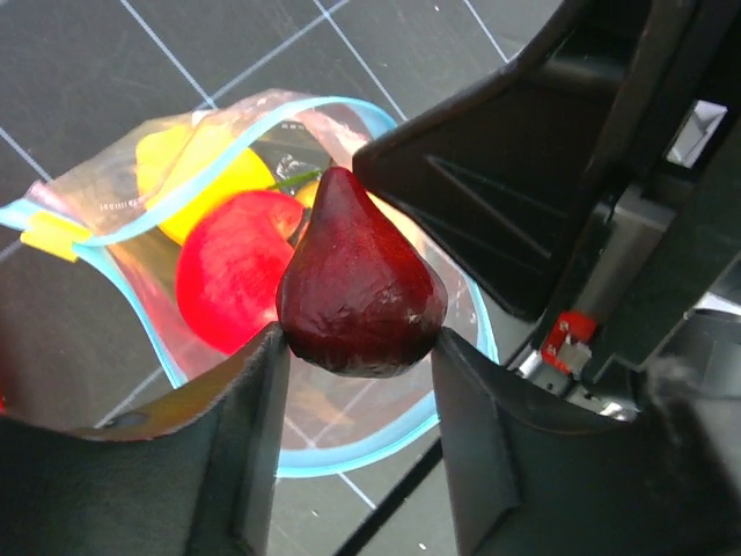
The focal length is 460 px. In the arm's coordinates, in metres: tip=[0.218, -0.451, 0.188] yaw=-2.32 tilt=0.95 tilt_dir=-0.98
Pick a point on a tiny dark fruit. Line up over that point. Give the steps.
Tiny dark fruit: pixel (361, 304)
Where the gripper would land: (361, 336)
Error right in the image ≈ -0.009 m
Error up in the image ≈ 0.011 m
Image right, in the arm's axes = (cos(yaw), sin(yaw)) = (cos(-2.32), sin(-2.32)) = (-0.681, -0.732)
Image up, in the arm's axes = (-sin(yaw), cos(yaw)) = (0.732, -0.681)
Move = error right × image right + error up × image up = -0.009 × (-0.681, -0.732) + 0.011 × (0.732, -0.681) = (0.014, -0.001) m
New position = tip + move = (0.218, -0.451) + (0.014, -0.001) = (0.232, -0.452) m
Length of the move = √(0.014² + (-0.001)²) = 0.014 m
Lined up before the move (within 0.02 m)? 0.014 < 0.02, so yes
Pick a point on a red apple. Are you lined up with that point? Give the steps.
Red apple: pixel (237, 251)
Where the gripper would land: (361, 336)
Error right in the image ≈ -0.036 m
Error up in the image ≈ 0.032 m
Image right, in the arm's axes = (cos(yaw), sin(yaw)) = (cos(-2.32), sin(-2.32)) = (-0.681, -0.732)
Image up, in the arm's axes = (-sin(yaw), cos(yaw)) = (0.732, -0.681)
Move = error right × image right + error up × image up = -0.036 × (-0.681, -0.732) + 0.032 × (0.732, -0.681) = (0.048, 0.005) m
New position = tip + move = (0.218, -0.451) + (0.048, 0.005) = (0.266, -0.446) m
Length of the move = √(0.048² + 0.005²) = 0.048 m
Lined up (within 0.02 m)? 0.048 ≥ 0.02, so no
